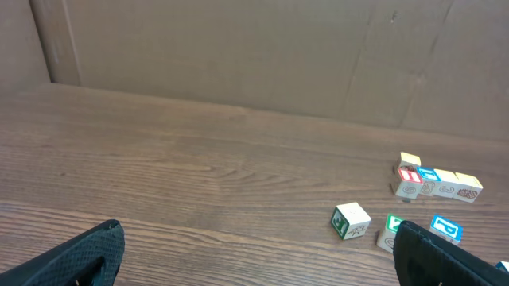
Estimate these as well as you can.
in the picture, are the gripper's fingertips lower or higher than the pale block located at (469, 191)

lower

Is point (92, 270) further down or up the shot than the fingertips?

down

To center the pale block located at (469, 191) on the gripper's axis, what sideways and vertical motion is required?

right 32.4 cm; down 16.3 cm

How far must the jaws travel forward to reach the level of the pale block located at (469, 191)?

24.5 cm

